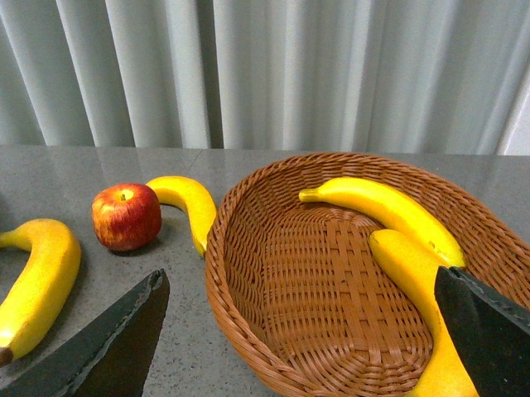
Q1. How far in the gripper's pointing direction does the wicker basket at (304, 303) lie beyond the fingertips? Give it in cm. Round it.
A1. 12 cm

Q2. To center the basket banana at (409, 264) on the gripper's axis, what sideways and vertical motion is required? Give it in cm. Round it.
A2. Right by 11 cm, down by 11 cm

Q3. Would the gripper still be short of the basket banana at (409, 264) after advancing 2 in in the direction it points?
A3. Yes

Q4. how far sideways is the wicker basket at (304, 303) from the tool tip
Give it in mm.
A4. Right by 24 mm

